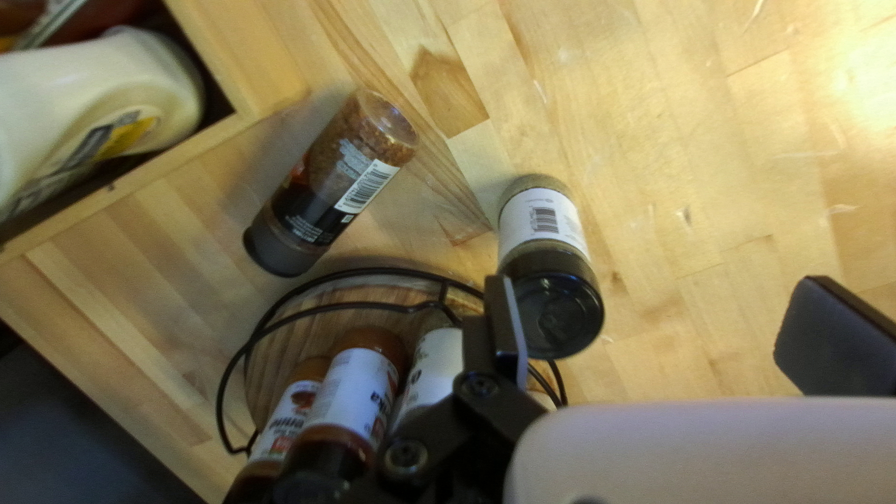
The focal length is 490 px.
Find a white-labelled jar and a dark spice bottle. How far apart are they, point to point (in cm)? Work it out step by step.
White-labelled jar: pixel (546, 223), depth ≈ 22.1 cm
Dark spice bottle: pixel (327, 186), depth ≈ 24.9 cm
Offset across the image ≈ 10.7 cm
Depth offset = 24.9 − 22.1 = 2.8 cm
Straight-line distance = √(offset across the image² + depth offset²) = √(10.7² + 2.8²) = 11.1 cm
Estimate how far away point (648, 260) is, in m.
0.295
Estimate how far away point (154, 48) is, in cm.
20.0
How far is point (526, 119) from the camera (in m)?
0.263
